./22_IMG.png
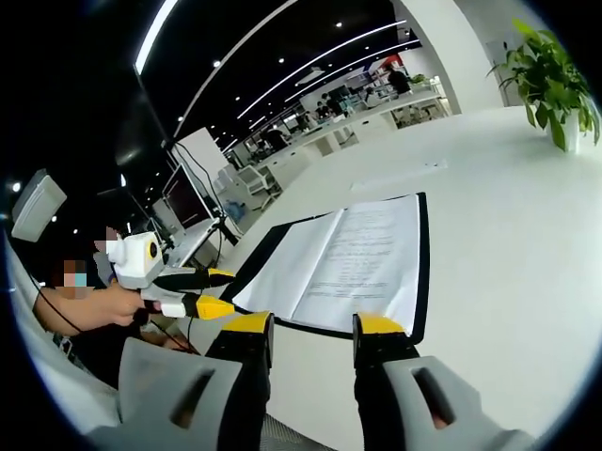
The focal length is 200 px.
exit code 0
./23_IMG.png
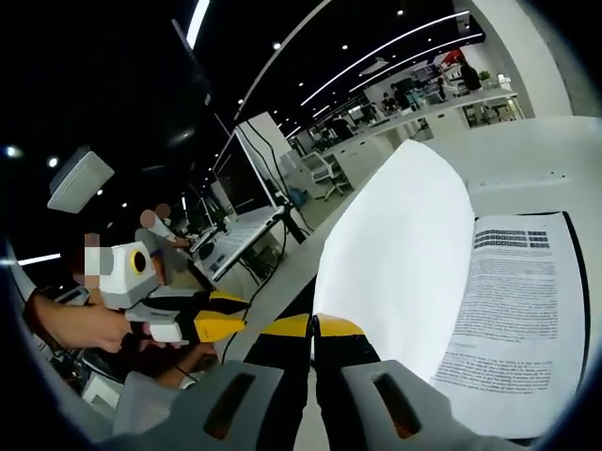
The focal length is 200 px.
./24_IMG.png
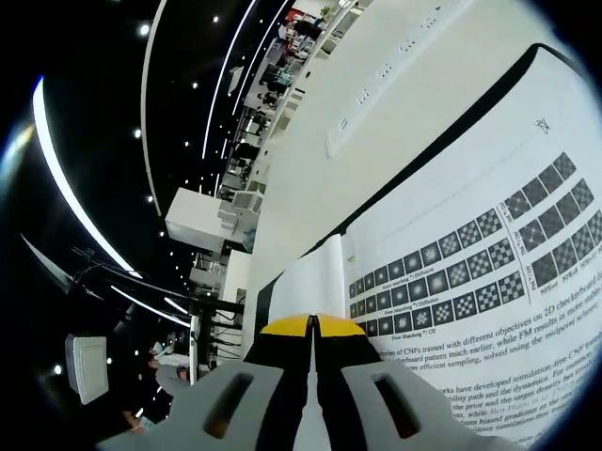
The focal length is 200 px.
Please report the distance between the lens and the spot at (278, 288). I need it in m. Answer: 0.251
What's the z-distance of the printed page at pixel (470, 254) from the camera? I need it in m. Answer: 0.051
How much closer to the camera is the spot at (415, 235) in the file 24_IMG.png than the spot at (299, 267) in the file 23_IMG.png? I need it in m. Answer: 0.416
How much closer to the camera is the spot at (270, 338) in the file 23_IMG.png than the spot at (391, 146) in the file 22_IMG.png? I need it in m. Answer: 0.648
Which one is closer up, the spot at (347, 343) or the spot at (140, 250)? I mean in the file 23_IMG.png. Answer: spot at (347, 343)
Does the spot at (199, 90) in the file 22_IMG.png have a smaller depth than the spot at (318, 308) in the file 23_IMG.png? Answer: no
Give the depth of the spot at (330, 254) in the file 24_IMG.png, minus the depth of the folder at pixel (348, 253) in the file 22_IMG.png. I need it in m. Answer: -0.206
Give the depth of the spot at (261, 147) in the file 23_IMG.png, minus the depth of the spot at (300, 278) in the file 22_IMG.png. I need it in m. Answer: 3.813
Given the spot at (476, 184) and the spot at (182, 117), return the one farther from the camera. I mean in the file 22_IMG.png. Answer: spot at (182, 117)
